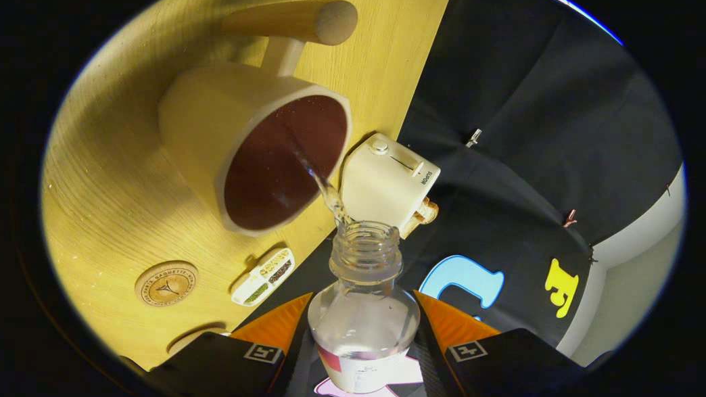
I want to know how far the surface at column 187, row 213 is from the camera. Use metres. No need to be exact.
~0.17 metres
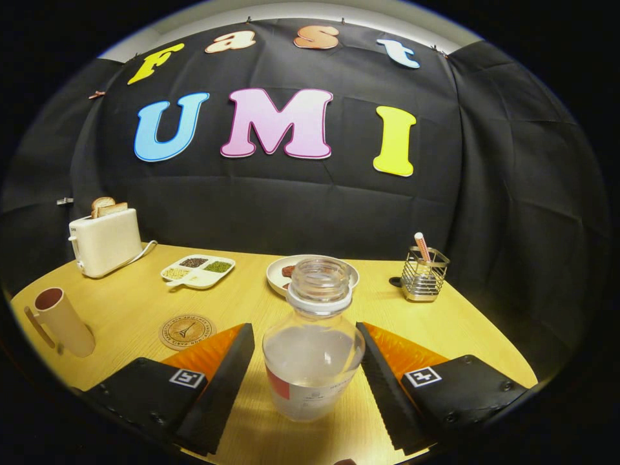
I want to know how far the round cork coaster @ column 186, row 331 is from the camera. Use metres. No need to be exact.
~0.24 metres
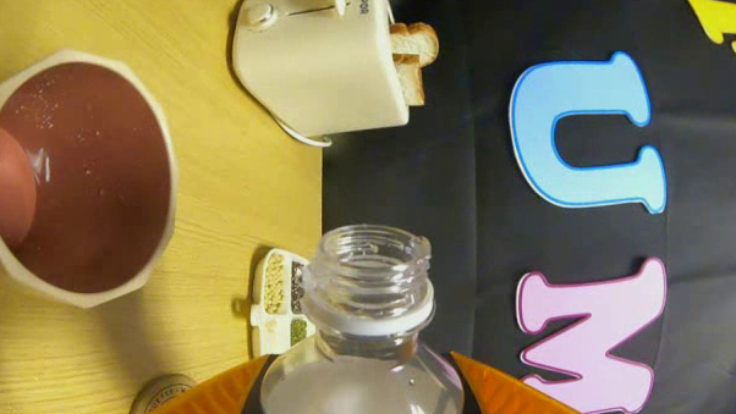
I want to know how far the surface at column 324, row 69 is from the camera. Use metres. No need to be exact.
~0.38 metres
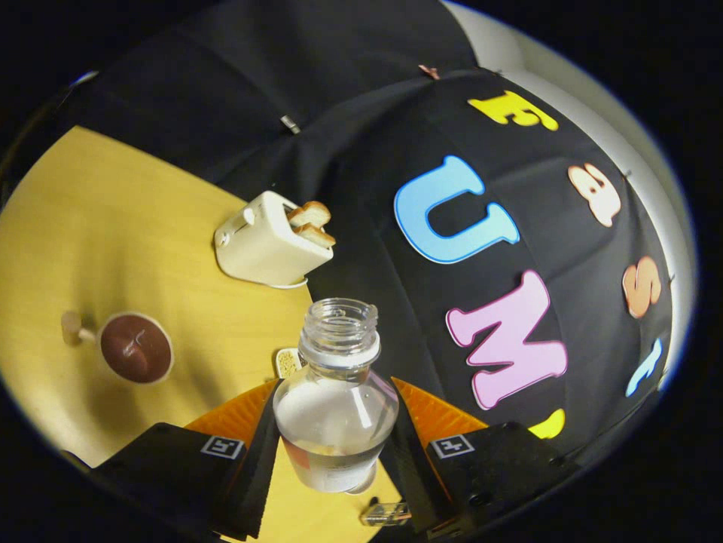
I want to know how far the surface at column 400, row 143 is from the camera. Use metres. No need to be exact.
~0.76 metres
